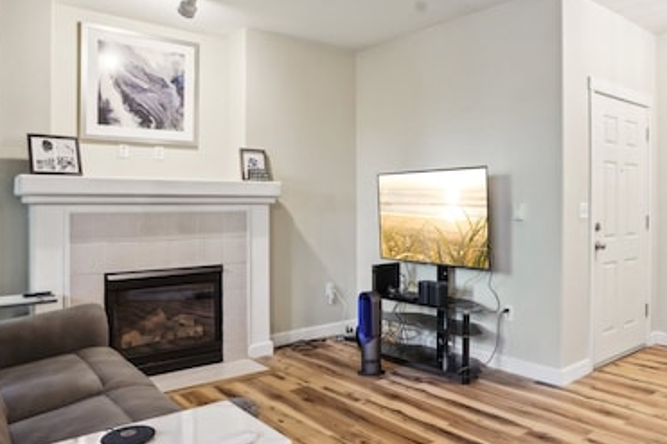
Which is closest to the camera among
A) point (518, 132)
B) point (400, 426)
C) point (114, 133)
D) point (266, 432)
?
point (266, 432)

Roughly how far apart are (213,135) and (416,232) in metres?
1.90

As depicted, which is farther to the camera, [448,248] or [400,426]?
[448,248]

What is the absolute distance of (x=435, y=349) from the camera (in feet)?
13.9

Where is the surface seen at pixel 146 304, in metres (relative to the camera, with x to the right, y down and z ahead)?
(-1.27, 0.57, 4.20)

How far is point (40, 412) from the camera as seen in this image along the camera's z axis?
2.25 meters

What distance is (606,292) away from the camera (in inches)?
150

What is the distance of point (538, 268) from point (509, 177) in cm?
67

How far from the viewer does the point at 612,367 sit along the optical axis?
376 centimetres

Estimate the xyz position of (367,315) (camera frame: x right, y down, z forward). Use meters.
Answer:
(0.26, 0.64, 3.90)

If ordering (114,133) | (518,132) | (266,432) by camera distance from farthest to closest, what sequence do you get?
1. (114,133)
2. (518,132)
3. (266,432)

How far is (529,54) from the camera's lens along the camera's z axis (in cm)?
360

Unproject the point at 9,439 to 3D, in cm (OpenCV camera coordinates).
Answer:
(-91, 62, 181)

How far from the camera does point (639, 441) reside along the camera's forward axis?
2.62 m

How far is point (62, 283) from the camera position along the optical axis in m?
3.83

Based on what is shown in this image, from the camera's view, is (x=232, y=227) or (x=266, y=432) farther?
(x=232, y=227)

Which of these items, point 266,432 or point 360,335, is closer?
point 266,432

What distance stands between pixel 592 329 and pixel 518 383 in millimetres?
669

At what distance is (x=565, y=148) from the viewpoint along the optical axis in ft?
11.2

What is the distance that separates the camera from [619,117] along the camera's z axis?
3.86m

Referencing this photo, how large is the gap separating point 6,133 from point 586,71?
3.75 m

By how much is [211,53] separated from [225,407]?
3865 mm

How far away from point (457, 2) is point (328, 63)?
5.09 feet
